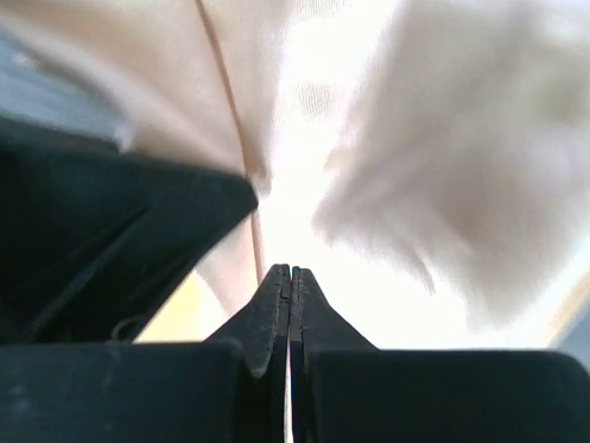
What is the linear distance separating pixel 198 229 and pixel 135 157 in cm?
3.0

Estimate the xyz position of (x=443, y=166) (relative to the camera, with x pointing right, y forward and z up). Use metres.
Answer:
(0.043, 0.133, 0.016)

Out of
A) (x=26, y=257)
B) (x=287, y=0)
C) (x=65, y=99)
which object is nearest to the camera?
(x=26, y=257)

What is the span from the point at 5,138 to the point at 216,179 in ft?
0.201

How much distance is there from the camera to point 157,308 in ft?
0.419

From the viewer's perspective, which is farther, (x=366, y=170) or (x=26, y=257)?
(x=366, y=170)

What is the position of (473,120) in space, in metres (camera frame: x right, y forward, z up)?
(0.048, 0.125, 0.027)

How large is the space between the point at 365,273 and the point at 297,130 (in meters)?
0.053

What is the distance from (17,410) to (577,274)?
0.137 metres

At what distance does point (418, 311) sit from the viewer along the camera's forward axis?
15.5 centimetres

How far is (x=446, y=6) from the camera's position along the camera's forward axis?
117 millimetres

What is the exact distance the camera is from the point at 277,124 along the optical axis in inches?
5.85

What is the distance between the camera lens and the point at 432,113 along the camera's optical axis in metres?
0.128

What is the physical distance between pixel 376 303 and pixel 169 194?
0.260 feet

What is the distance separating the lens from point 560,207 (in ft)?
0.404

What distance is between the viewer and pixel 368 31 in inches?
4.95

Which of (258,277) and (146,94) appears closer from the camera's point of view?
(146,94)

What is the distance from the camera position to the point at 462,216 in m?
0.136

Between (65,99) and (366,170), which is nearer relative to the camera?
(366,170)

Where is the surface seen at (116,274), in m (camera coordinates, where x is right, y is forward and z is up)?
(-0.046, 0.120, -0.014)

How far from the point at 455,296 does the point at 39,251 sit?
0.118m

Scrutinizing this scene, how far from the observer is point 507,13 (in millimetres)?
112

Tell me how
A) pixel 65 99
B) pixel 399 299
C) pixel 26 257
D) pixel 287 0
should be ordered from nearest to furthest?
pixel 26 257
pixel 287 0
pixel 399 299
pixel 65 99
